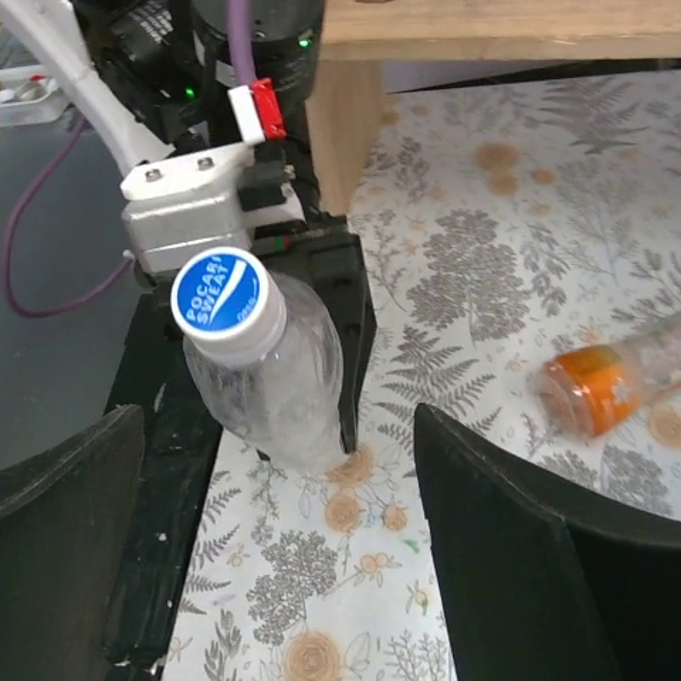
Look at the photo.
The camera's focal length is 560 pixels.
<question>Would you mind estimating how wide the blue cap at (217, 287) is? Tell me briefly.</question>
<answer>The real width of the blue cap at (217, 287) is roughly 2.5 centimetres.</answer>
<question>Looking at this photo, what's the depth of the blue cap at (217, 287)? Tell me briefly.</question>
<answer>Relative to the camera, the blue cap at (217, 287) sits at a depth of 15.5 centimetres.</answer>
